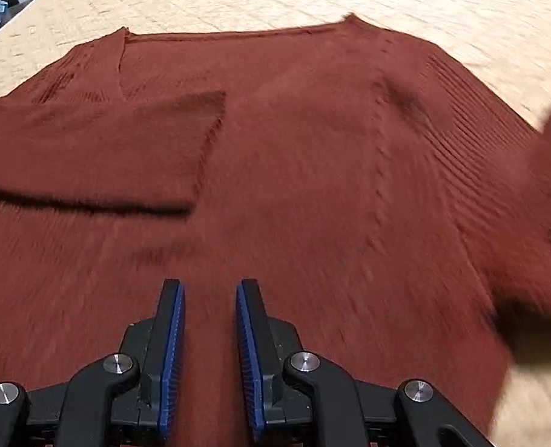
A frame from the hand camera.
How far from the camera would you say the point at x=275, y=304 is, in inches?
5.1 inches.
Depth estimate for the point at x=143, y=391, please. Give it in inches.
2.8 inches.
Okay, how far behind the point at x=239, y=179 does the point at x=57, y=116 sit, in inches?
2.0 inches.
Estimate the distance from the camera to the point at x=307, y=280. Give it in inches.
5.2 inches.
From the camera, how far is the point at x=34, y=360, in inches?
4.8 inches.
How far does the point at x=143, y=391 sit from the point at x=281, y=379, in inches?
1.2 inches.
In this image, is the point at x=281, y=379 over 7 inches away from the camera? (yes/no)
No.
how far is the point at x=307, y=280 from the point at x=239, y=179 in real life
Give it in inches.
2.3 inches.
